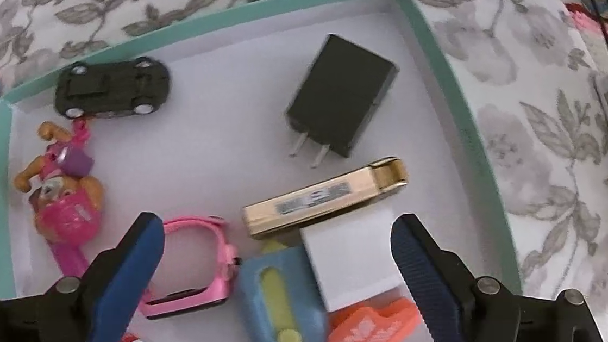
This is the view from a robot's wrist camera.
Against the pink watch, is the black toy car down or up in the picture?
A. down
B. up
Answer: B. up
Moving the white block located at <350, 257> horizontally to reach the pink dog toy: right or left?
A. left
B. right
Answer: A. left
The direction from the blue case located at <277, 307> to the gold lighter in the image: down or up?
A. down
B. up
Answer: B. up
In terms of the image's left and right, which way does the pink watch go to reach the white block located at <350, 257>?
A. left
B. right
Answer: B. right
